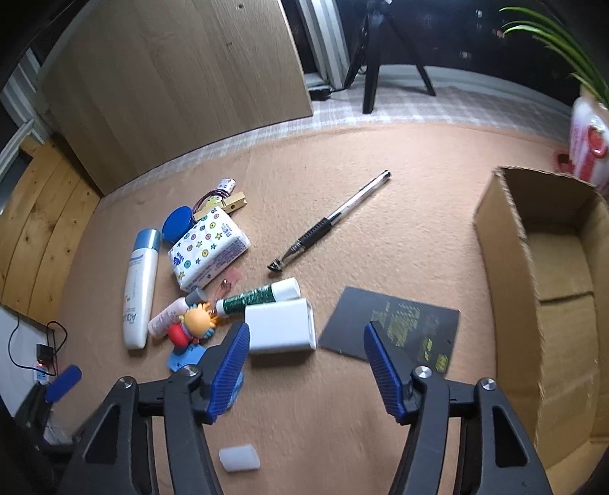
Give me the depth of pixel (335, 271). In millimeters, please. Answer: I'd say 189 millimeters.
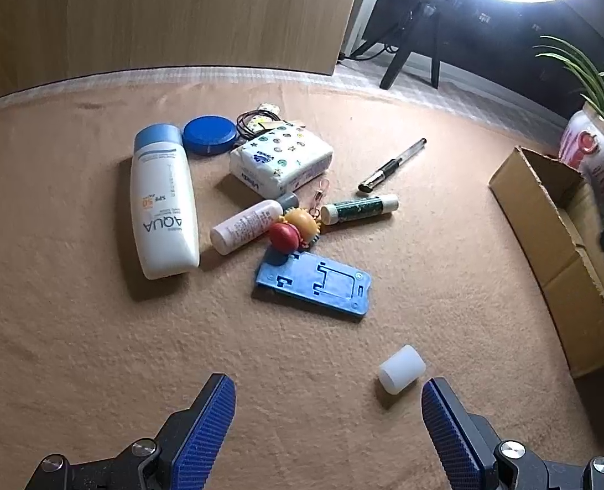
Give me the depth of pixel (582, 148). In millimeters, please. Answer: I'd say 370 millimeters.
